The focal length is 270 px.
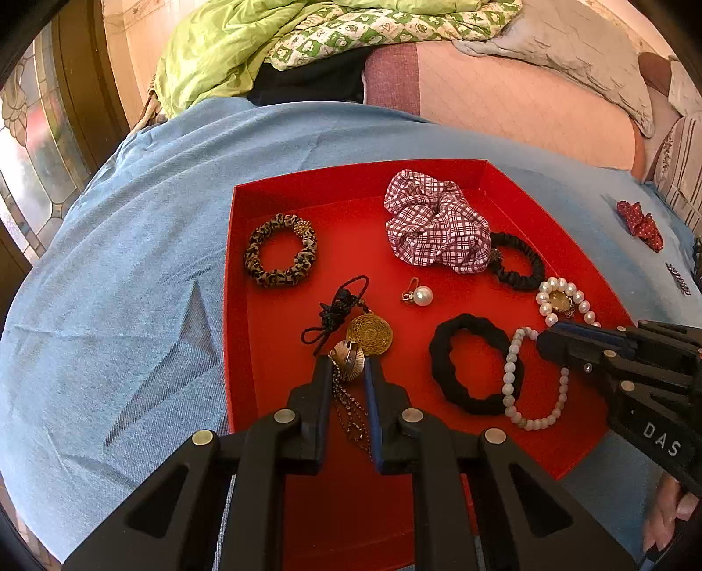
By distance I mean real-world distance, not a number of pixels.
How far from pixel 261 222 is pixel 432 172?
0.156 meters

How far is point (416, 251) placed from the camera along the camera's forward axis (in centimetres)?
16.3

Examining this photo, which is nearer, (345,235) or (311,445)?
(311,445)

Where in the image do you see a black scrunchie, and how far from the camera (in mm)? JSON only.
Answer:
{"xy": [520, 266], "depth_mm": 177}

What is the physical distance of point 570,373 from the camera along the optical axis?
0.124 m

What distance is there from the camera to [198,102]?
373 millimetres

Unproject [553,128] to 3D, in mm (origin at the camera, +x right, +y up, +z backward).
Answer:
(439, 357, -374)

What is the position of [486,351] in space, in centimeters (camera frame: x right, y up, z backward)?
(7.8, -3.3, -13.7)

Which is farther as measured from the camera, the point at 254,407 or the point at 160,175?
the point at 160,175

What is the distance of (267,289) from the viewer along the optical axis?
163mm

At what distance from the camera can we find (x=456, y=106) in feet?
1.314

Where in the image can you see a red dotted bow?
(639, 224)

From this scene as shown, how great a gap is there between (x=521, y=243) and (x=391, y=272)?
4.53 inches

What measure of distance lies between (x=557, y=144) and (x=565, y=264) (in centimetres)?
48.2

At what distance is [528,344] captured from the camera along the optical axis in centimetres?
13.8

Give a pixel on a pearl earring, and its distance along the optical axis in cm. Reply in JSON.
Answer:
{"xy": [421, 297], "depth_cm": 15.0}

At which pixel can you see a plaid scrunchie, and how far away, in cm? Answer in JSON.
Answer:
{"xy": [435, 229], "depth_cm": 15.8}

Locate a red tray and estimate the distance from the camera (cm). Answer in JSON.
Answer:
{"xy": [237, 308], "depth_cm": 13.4}

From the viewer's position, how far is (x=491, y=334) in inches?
5.38

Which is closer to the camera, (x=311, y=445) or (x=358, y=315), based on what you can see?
(x=311, y=445)

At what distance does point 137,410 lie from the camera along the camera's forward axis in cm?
11.2

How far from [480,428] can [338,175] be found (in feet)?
0.655

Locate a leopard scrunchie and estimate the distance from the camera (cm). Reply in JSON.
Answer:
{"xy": [281, 257], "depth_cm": 17.9}
